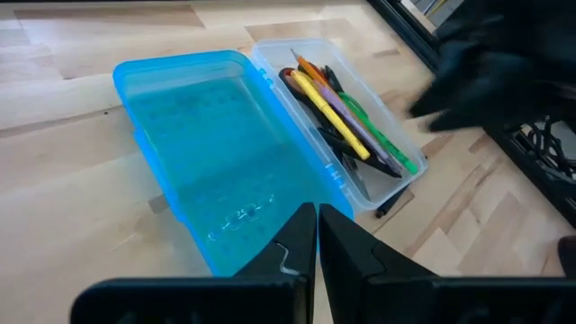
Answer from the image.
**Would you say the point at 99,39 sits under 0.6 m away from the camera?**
yes

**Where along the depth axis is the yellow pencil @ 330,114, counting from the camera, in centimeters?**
33.1 cm

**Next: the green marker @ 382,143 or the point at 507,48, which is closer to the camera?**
the point at 507,48

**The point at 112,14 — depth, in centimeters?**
30.9 cm

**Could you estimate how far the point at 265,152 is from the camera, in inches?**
11.8 in

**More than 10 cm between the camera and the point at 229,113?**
yes

